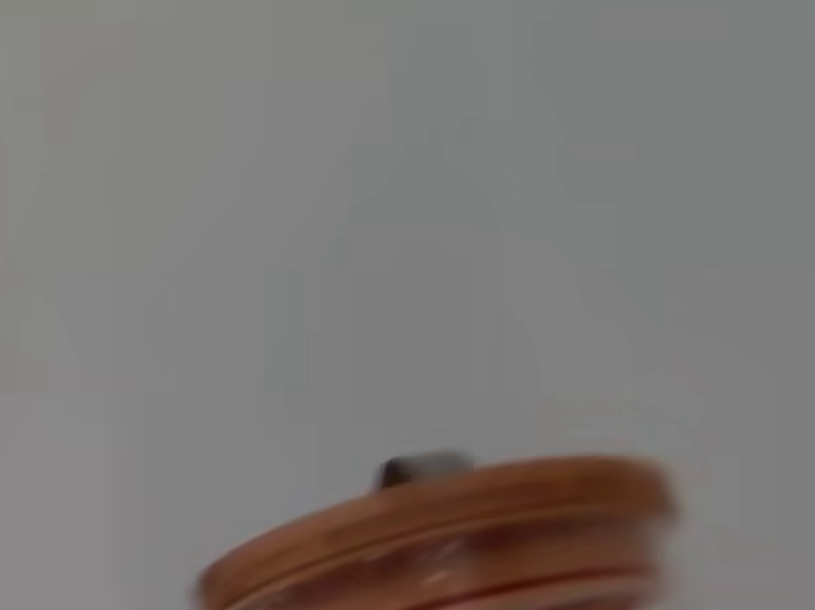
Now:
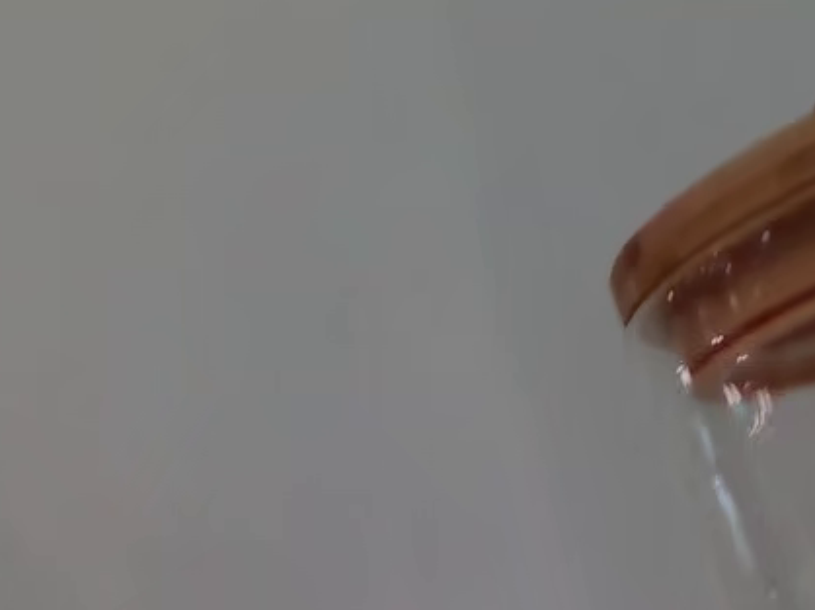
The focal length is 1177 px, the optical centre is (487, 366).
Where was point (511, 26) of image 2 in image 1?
[163, 323]
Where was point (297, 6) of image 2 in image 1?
out of view
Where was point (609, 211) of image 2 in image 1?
[223, 503]
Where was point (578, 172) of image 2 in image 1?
[201, 463]
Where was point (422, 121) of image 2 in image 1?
[62, 390]
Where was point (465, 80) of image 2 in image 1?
[111, 361]
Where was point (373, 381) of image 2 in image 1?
out of view
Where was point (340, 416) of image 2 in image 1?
out of view
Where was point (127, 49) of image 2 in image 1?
out of view
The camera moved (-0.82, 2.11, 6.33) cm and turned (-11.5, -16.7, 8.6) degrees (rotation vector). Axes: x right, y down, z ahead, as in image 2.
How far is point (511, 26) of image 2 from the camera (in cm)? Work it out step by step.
Match in image 1: (163, 323)
Lens distortion: small
With the camera's turn undone = (163, 323) rotated by (11.5, 16.7, -8.6) degrees = (490, 110)
Parallax in y = 110 − 26 = 84 px
Pixels from centre = 110 − 366 = -256 px
Depth = (focal length × move down − pixels from centre × move ahead) / parallax = (1177 × 2.11 − (-256) × 6.33) / 84 = (2483.47 − (-1620.48)) / 84 = 4103.95 / 84 = 48.9 cm
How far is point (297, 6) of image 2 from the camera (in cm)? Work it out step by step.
Match in image 1: out of view, so can't triangulate
Depth ≈ 54.8 cm
